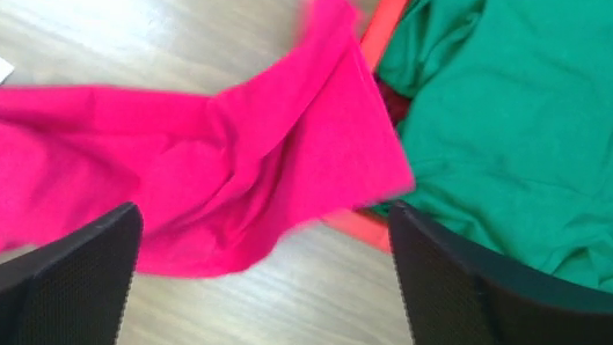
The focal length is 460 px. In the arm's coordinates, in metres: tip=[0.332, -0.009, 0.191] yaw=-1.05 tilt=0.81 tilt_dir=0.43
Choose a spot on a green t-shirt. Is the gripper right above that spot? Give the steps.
Green t-shirt: at (509, 103)
Where the gripper would land: (251, 173)
Error right in the picture ≈ 0.152 m
Error up in the picture ≈ 0.040 m
Picture right, in the arm's axes = (cos(yaw), sin(yaw)) = (cos(-1.05), sin(-1.05)) = (0.498, -0.867)
Picture up, in the arm's axes = (-sin(yaw), cos(yaw)) = (0.867, 0.498)
Move = error right × picture right + error up × picture up = 0.152 × (0.498, -0.867) + 0.040 × (0.867, 0.498) = (0.110, -0.112) m
Goal = tip + move = (0.332, -0.009) + (0.110, -0.112) = (0.442, -0.121) m
Length of the move = √(0.110² + (-0.112)²) = 0.157 m
Lined up (within 0.02 m)? 0.157 ≥ 0.02, so no
